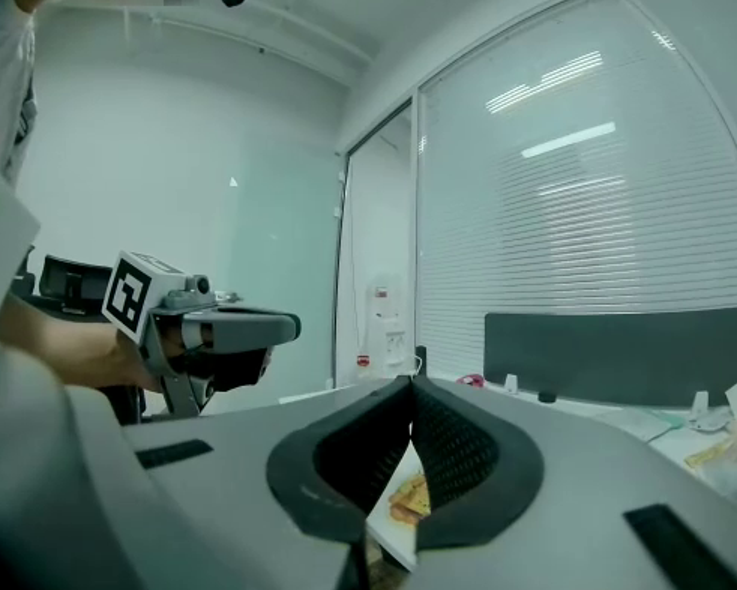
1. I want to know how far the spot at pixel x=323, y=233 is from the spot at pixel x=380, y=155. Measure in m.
About 0.928 m.
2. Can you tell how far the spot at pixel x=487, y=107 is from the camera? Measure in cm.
About 70.4 cm.
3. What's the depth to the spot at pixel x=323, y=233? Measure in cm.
About 181.3 cm.
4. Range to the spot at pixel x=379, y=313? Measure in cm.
About 228.3 cm.
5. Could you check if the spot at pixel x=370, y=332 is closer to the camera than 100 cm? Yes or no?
No.
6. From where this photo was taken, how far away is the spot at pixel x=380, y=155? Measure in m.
About 1.881 m.
